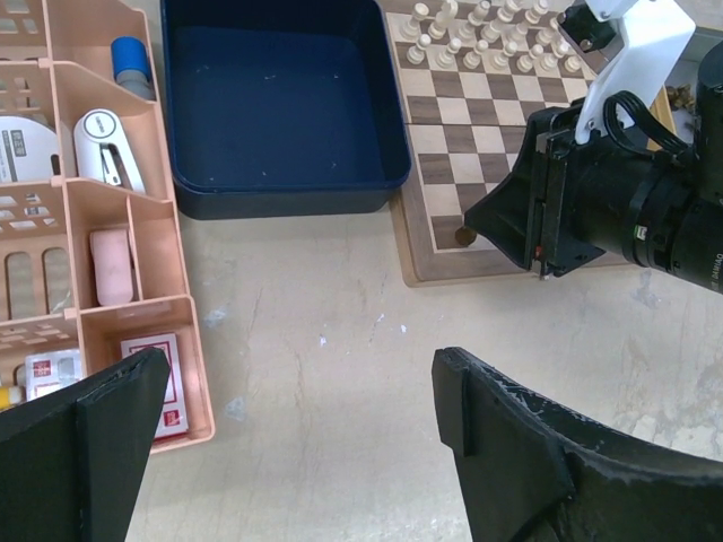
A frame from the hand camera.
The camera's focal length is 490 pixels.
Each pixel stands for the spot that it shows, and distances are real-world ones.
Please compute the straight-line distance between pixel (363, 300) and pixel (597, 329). 23.7 centimetres.
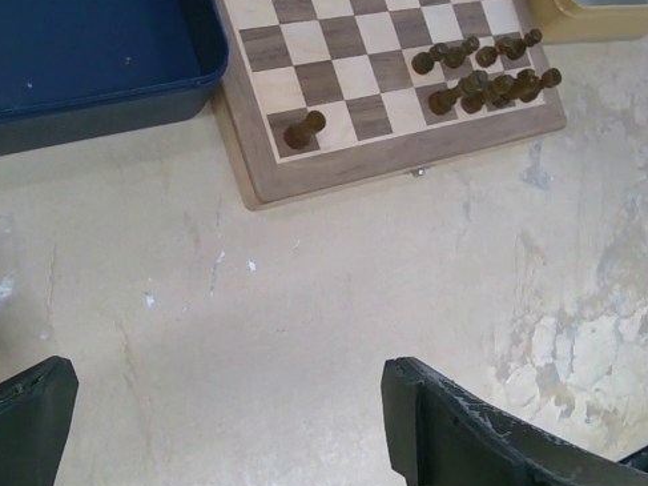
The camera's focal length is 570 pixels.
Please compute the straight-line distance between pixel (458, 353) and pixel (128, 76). 30.5 centimetres.
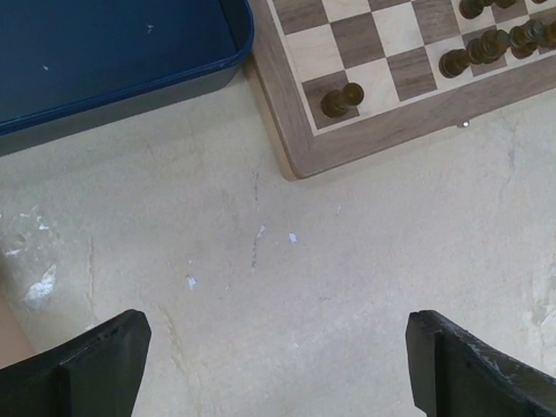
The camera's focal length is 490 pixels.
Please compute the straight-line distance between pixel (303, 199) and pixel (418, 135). 8.8 centimetres.
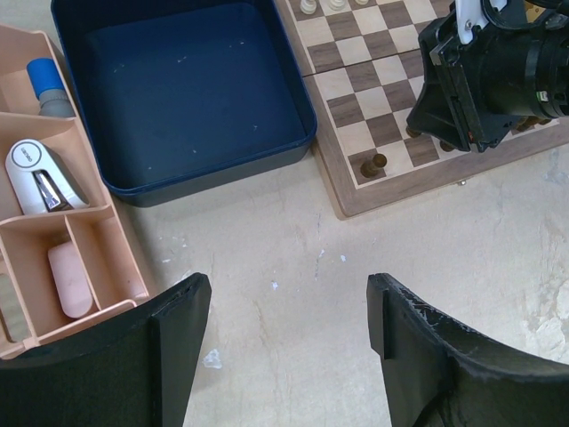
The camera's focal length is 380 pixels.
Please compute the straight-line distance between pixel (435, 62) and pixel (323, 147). 13.7 centimetres.
